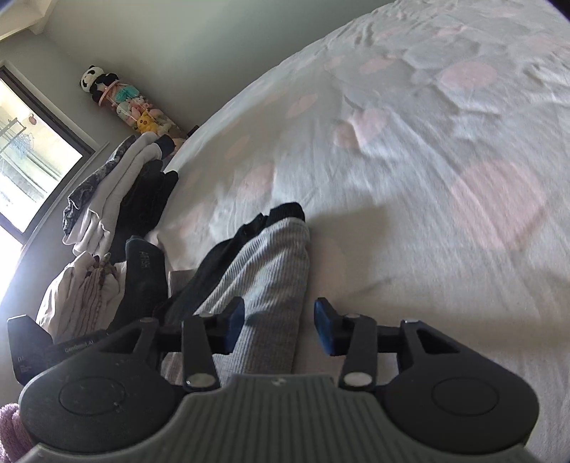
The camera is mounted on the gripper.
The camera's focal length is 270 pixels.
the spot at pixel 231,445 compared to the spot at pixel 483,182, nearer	The spot at pixel 231,445.
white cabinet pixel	Not found.
